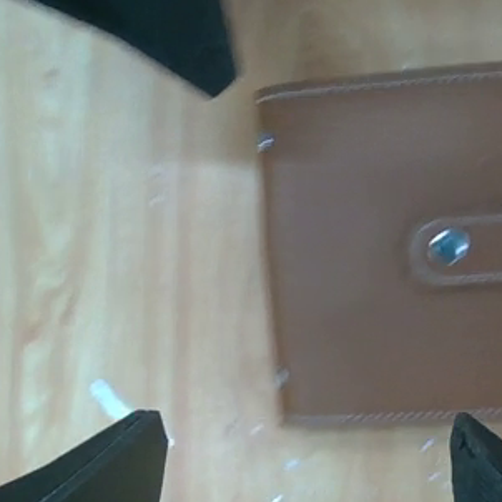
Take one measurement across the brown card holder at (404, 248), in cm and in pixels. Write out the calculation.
True size ≈ 10.9 cm
Edge pixels: (389, 73), (418, 420)
Size in pixels = √((418 − 389)² + (420 − 73)²) = 348 px
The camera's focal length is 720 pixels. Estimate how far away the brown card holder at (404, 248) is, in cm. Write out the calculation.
Depth = focal length × true size / size in pixels = 720 × 10.9 / 348 = 22.6 cm
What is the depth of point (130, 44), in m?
0.164
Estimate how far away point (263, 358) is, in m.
0.234
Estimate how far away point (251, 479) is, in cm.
23.7
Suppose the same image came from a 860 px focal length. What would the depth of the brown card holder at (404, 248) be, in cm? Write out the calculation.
Depth = focal length × true size / size in pixels = 860 × 10.9 / 348 = 26.9 cm
